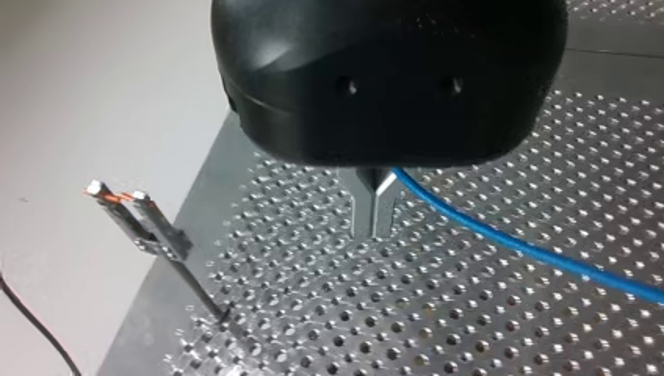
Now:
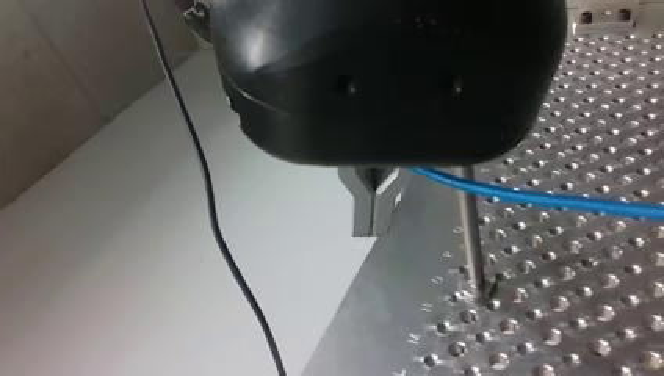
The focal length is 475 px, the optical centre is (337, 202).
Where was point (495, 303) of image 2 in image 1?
[225, 325]
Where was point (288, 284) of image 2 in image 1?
hidden
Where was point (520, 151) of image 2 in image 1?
[264, 188]
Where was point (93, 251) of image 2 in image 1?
out of view
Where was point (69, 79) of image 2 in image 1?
out of view
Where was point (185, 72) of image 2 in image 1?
out of view
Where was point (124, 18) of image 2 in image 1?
out of view
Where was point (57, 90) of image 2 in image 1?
out of view
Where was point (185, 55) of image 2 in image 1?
out of view
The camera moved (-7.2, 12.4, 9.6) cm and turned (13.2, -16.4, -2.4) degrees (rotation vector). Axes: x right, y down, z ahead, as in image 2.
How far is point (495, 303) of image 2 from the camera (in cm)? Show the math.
In image 1: (225, 325)
Lens distortion: small
Corrected for the turn = (225, 325) rotated by (-13.2, 16.4, 2.4) degrees = (352, 444)
Shift in x = 352 − 495 = -143 px
Pixels from centre = 352 − 337 = 15 px
Depth = (focal length × move right − pixels from centre × move ahead) ÷ shift = (475 × (-7.2) − 15 × 9.6) ÷ (-143) = (-3420 − 144) ÷ (-143) = -3564 ÷ (-143) = 24.9 cm
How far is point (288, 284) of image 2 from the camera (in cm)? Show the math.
In image 1: hidden, so can't triangulate
Depth by eye ≈ 132.1 cm
